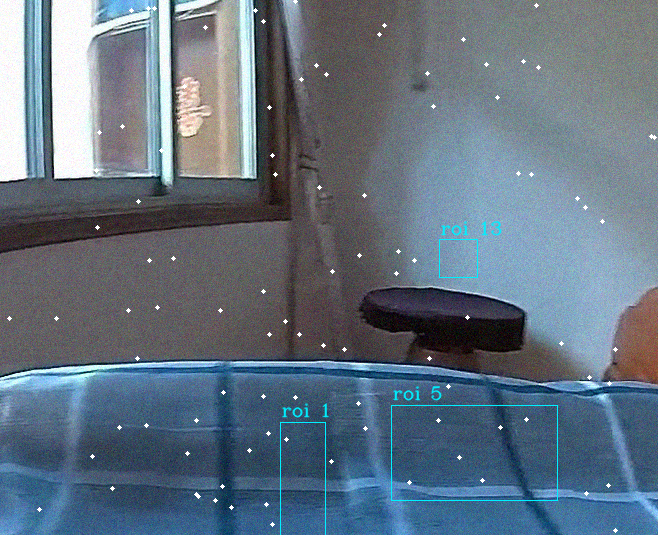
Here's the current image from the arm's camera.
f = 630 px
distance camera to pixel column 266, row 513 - 0.4 metres
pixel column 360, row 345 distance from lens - 2.7 metres
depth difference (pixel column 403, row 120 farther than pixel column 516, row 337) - 0.5 metres
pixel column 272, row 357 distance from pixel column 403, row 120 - 1.2 metres
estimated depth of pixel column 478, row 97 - 2.6 metres
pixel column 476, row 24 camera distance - 2.5 metres
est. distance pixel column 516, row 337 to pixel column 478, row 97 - 1.0 metres
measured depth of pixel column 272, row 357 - 2.5 metres
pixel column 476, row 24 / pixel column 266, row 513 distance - 2.6 metres
